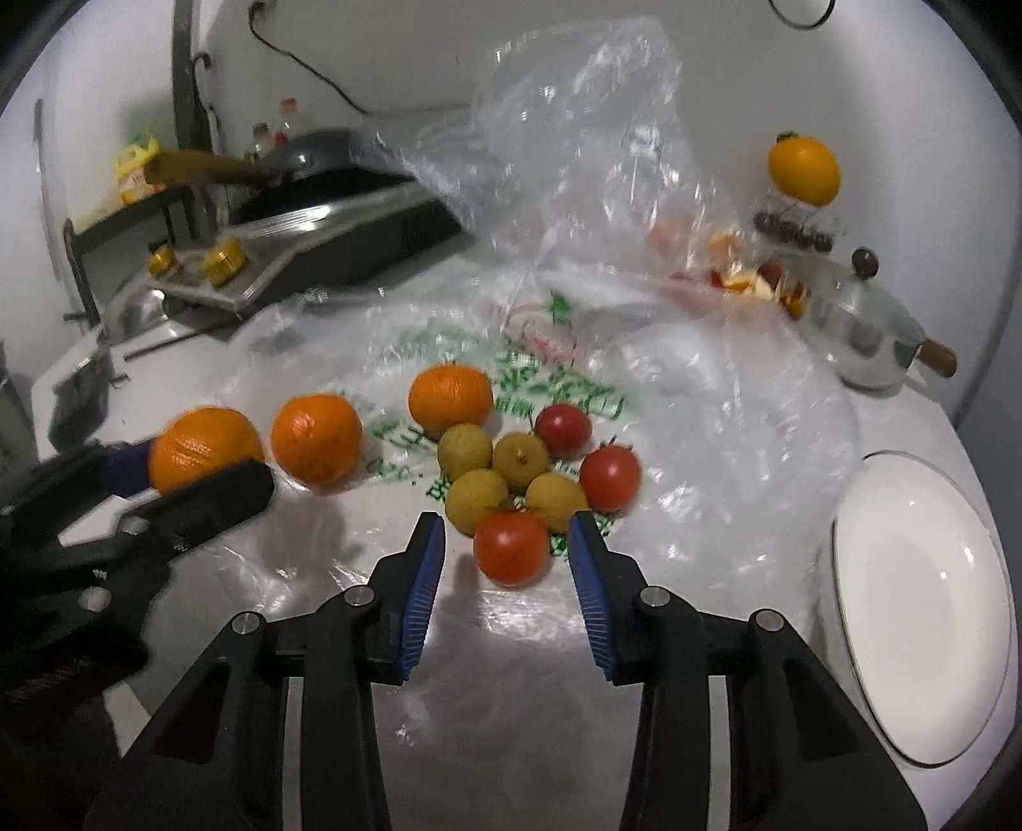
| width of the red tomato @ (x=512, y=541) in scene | 27 mm |
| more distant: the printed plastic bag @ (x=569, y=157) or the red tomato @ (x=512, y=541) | the printed plastic bag |
